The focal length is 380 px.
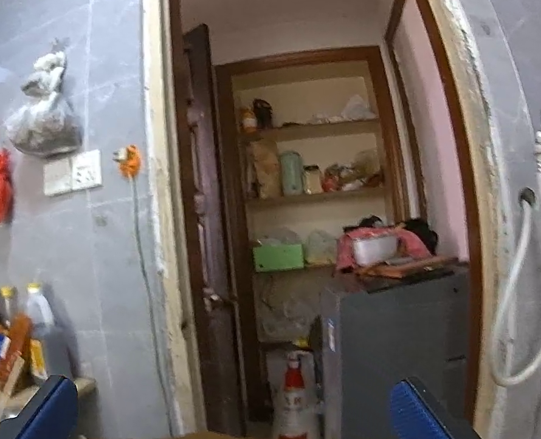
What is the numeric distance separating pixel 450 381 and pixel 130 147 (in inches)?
45.27

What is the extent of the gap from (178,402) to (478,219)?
2.612 feet

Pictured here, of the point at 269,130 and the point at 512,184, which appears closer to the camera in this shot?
the point at 512,184

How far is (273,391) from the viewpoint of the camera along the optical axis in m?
1.935

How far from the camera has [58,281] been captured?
2.605ft

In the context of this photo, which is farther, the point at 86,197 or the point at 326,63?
the point at 326,63

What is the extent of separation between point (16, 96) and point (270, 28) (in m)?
1.598

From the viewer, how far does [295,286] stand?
6.505 ft

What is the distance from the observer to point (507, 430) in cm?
63.9

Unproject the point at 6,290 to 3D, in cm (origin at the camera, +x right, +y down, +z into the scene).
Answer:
(-67.6, 16.4, 77.4)

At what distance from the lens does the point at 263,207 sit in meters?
2.104

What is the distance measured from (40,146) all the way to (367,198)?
66.48 inches

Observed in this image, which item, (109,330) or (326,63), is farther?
(326,63)

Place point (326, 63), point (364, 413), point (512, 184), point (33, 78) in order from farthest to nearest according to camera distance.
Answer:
point (326, 63) → point (364, 413) → point (33, 78) → point (512, 184)

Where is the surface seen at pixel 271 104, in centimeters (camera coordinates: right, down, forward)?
(1.6, -68.7, 214.9)

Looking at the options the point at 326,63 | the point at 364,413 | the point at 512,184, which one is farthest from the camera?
the point at 326,63

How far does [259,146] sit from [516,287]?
63.68 inches

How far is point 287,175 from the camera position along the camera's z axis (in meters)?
2.055

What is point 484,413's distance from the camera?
684mm

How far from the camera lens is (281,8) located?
1.885 meters

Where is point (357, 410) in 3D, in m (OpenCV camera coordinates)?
(0.288, 0.584, 1.040)

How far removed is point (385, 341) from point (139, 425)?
735mm

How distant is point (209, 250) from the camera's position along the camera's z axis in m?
1.451
